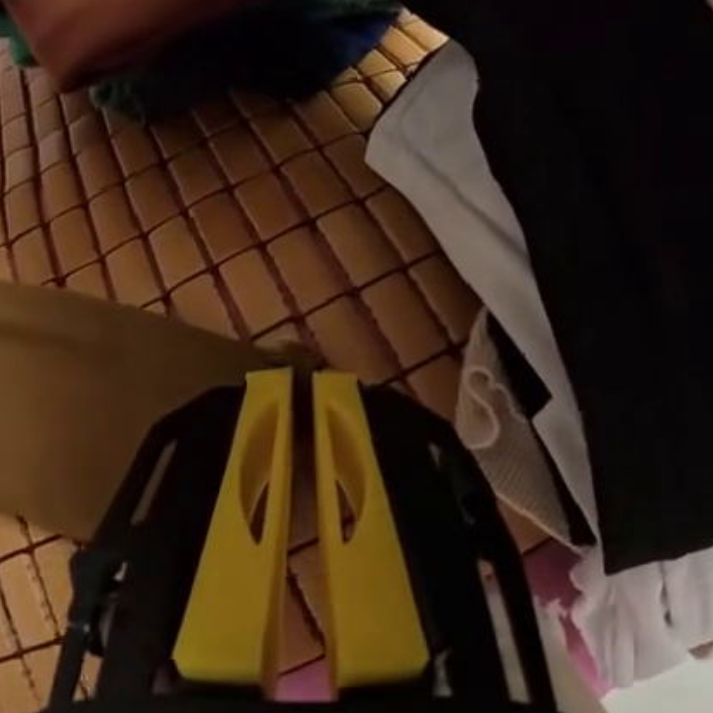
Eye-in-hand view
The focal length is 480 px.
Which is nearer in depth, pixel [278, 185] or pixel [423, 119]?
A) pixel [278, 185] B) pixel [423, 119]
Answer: B) pixel [423, 119]
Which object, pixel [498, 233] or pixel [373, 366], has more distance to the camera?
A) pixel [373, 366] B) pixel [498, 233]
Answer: A) pixel [373, 366]
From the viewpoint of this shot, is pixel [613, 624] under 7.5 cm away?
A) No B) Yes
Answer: A) No
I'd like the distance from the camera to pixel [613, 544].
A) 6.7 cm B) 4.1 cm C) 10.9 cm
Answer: C) 10.9 cm
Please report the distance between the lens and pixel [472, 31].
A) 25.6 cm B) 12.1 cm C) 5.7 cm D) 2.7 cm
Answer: B) 12.1 cm
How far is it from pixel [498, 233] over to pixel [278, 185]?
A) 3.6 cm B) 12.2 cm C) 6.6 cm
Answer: B) 12.2 cm
